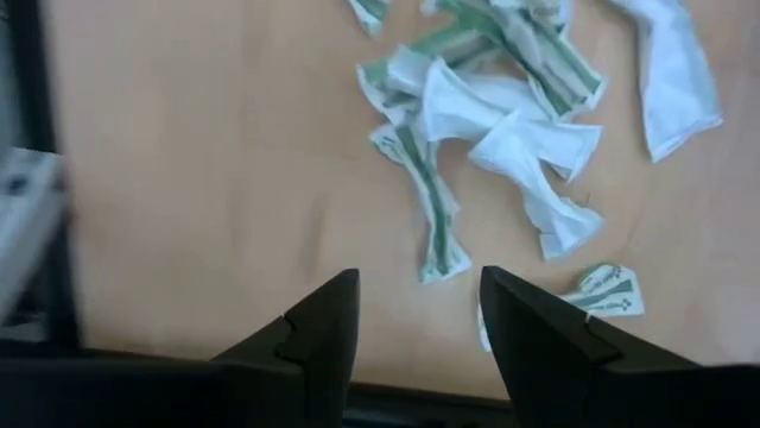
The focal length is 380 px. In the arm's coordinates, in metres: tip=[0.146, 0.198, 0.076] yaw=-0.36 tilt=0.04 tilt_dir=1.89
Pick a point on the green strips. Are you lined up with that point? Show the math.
Green strips: pixel (437, 221)
Where the gripper would land: (409, 202)
Offset right in the image ~ 0.013 m
Offset up in the image ~ -0.010 m
Image right, in the arm's axes = (cos(yaw), sin(yaw)) = (cos(-0.36), sin(-0.36)) = (0.936, -0.352)
Image up, in the arm's axes = (-sin(yaw), cos(yaw)) = (0.352, 0.936)
Move = offset right * image right + offset up * image up = 0.013 * (0.936, -0.352) + (-0.010) * (0.352, 0.936) = (0.009, -0.014) m
New position = tip + move = (0.146, 0.198) + (0.009, -0.014) = (0.155, 0.184) m
Length of the move = sqrt(0.009**2 + (-0.014)**2) = 0.017 m
Lined up (within 0.02 m)? 0.017 < 0.02, so yes
